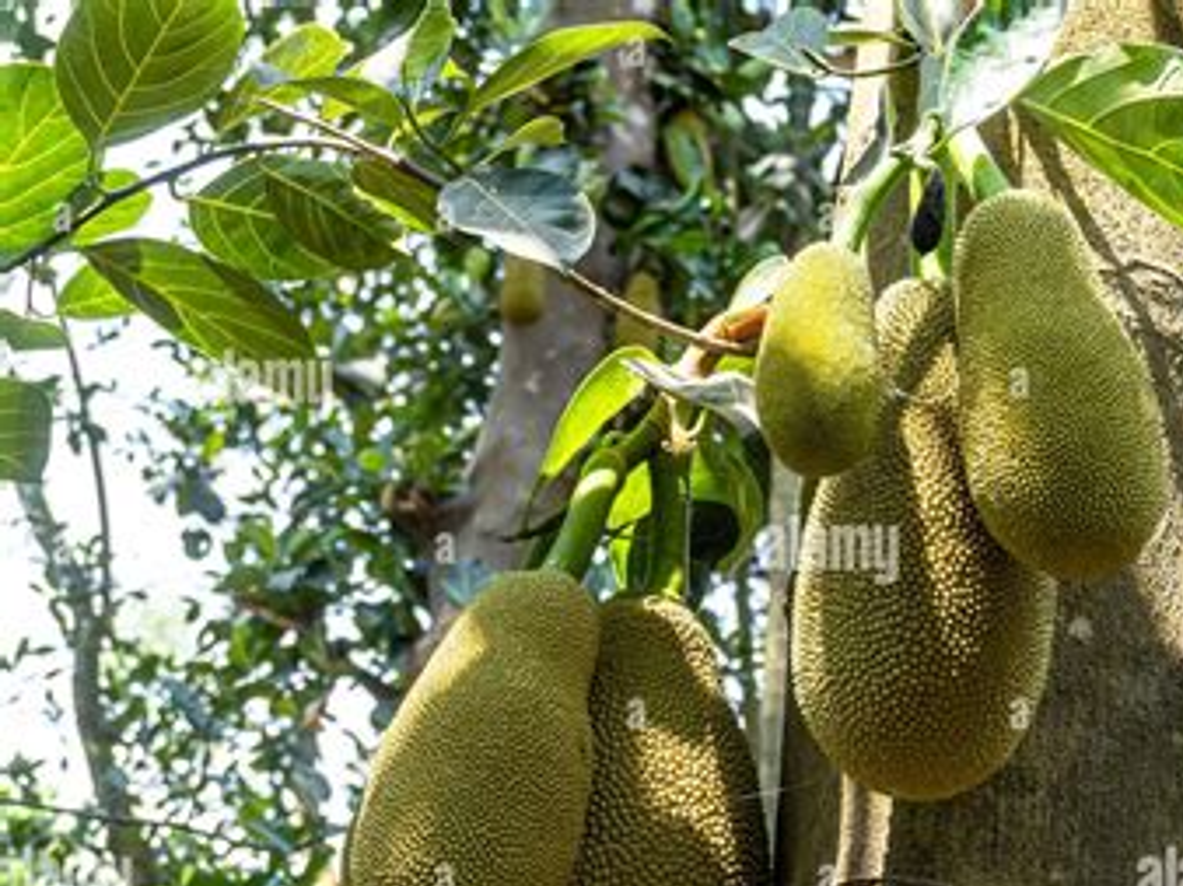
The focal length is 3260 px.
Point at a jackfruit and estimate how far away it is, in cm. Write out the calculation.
Location: (932, 600)
Edges: (908, 281), (922, 796)
Size in the image = sqrt((922 - 908)^2 + (796 - 281)^2) = 515 px
Real size: about 33.0 cm
Distance from the camera = focal length * real size / size in the image = 3260 * 33.0 / 515 = 208.9 cm
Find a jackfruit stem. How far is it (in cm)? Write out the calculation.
Location: (670, 523)
Edges: (666, 593), (670, 453)
Size in the image = sqrt((670 - 666)^2 + (593 - 453)^2) = 140 px
Real size: about 10.8 cm
Distance from the camera = focal length * real size / size in the image = 3260 * 10.8 / 140 = 251.5 cm
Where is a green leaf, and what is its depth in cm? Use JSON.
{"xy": [1156, 134], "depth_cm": 217.6}
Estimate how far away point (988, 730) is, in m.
2.08
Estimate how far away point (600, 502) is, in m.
2.49
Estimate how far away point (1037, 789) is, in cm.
213.5
